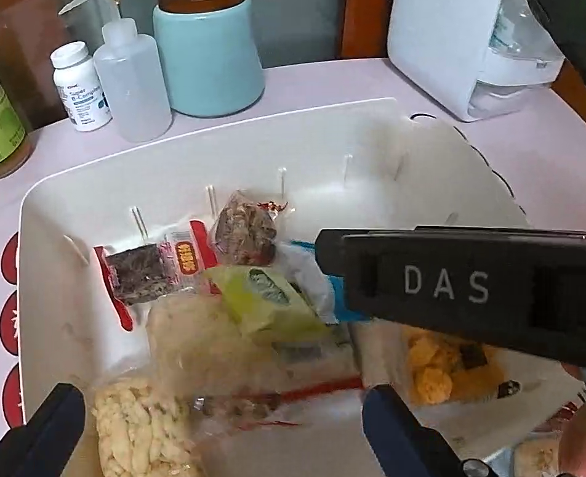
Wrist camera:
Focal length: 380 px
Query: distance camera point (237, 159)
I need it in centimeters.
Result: Its depth is about 27.1 cm.
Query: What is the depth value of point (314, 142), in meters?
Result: I'd say 0.288 m.
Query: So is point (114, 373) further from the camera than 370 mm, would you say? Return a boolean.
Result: False
